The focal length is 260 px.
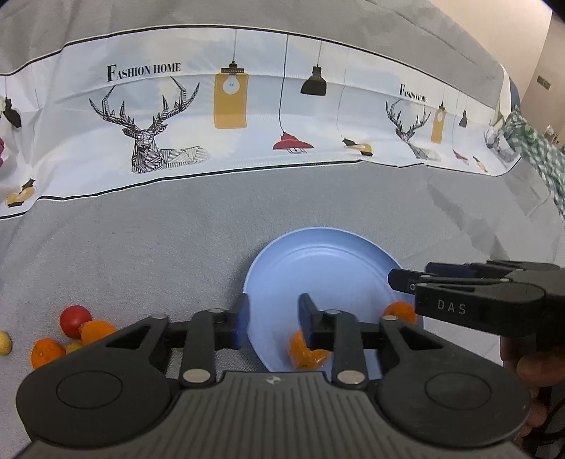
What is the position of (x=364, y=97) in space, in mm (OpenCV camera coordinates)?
(202, -316, 510)

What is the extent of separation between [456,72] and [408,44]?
258 mm

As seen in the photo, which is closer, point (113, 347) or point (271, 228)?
point (113, 347)

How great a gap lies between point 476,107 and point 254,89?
84.9 cm

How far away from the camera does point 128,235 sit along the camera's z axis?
27.0 cm

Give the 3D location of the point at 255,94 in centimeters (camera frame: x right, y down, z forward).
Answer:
(-3.7, -26.4, 43.6)

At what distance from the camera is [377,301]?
279 mm

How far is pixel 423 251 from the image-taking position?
1.171 ft

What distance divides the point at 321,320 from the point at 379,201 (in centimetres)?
34.5

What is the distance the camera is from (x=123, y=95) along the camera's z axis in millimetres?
337

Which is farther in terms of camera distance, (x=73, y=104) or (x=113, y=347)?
(x=73, y=104)

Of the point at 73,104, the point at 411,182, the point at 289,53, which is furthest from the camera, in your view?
the point at 411,182

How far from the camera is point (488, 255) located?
385 millimetres

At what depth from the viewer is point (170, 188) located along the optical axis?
33.1 cm

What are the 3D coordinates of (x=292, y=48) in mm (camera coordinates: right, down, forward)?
(31, -352, 396)

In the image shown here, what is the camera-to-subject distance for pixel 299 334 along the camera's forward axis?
0.213 metres

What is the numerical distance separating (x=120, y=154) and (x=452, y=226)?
59.5cm

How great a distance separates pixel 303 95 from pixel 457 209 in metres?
0.382

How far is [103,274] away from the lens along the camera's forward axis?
0.764ft

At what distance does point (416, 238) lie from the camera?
371 millimetres

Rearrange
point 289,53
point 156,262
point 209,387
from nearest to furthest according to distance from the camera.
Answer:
point 209,387, point 156,262, point 289,53

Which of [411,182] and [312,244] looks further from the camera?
[411,182]

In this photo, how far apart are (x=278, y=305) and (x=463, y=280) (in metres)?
0.171
